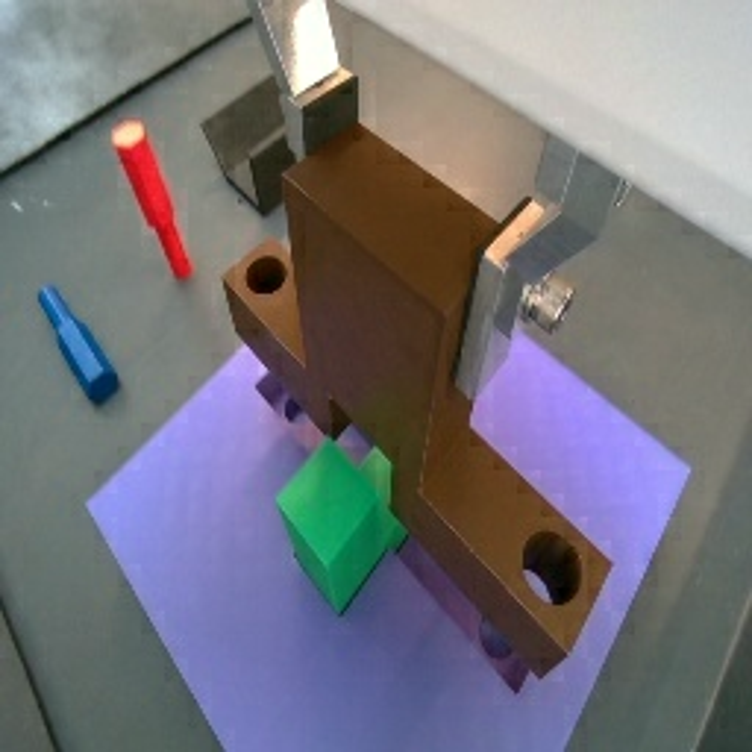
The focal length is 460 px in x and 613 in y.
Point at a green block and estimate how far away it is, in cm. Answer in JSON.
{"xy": [333, 515], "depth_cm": 18.0}
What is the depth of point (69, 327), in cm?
34.4
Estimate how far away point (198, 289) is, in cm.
38.3
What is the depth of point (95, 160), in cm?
46.6
